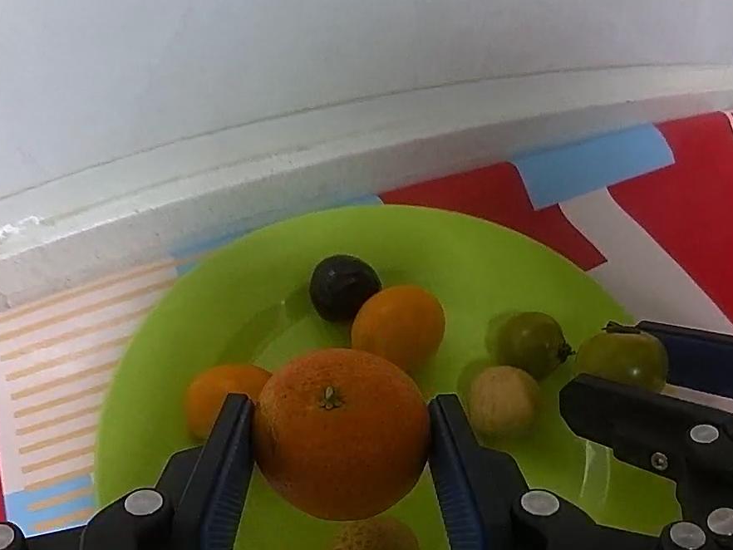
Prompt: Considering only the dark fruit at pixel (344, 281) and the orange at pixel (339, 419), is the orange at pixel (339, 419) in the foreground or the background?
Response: the foreground

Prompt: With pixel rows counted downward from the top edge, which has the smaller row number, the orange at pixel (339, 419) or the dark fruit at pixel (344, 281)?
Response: the dark fruit

